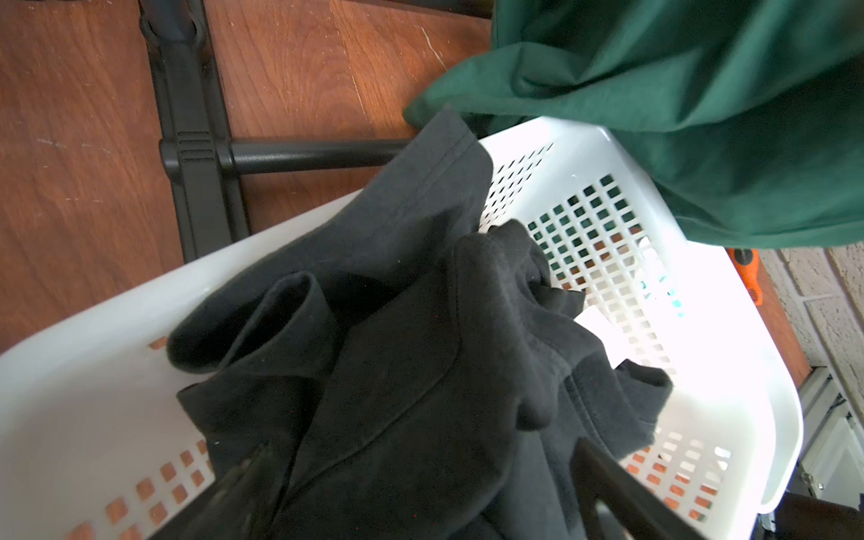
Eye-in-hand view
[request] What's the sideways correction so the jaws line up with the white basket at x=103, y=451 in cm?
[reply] Left: 11 centimetres
